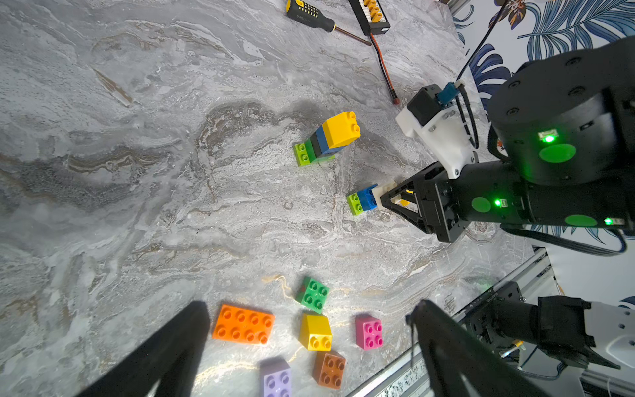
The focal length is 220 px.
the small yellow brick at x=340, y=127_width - 41mm
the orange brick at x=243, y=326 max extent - 61mm
